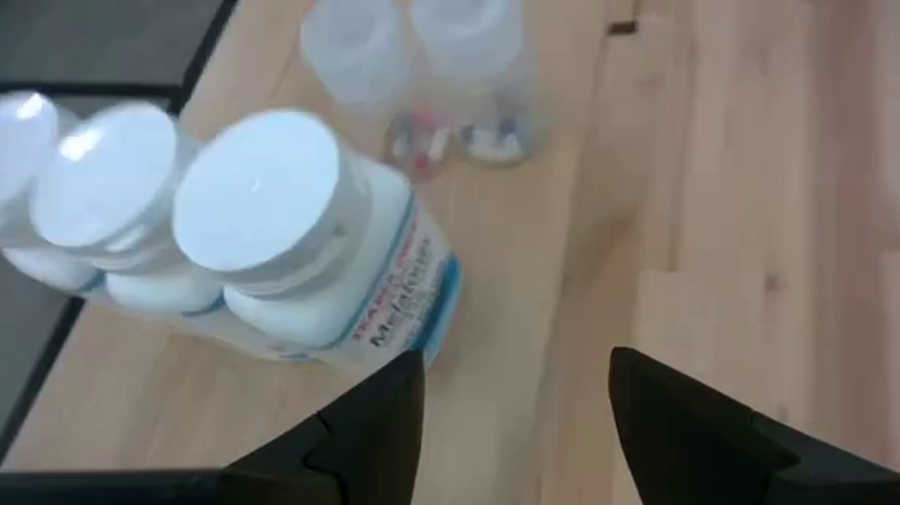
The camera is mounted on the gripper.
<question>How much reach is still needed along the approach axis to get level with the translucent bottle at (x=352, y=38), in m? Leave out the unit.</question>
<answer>0.077</answer>
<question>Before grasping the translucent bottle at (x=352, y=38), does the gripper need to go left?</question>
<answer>Yes.</answer>
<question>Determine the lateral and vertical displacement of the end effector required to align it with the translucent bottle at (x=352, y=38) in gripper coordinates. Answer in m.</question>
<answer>left: 0.047, up: 0.075</answer>
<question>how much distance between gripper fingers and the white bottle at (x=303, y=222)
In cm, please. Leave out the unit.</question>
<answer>5.4</answer>
